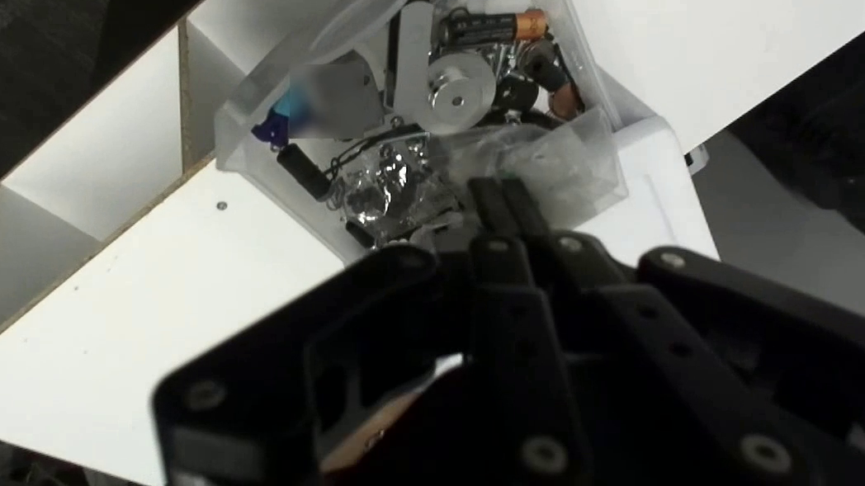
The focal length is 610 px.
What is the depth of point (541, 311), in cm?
9.7
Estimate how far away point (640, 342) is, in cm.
8.9
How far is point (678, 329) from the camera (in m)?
0.092
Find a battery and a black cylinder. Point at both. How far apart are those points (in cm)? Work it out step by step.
Battery: pixel (486, 28), depth ≈ 27.4 cm
Black cylinder: pixel (304, 170), depth ≈ 30.0 cm
Offset in the image plane ≈ 10.7 cm
Depth offset = 30.0 - 27.4 = 2.6 cm
Total distance = √(offset in the image plane² + depth offset²) = √(10.7² + 2.6²) = 11.0 cm
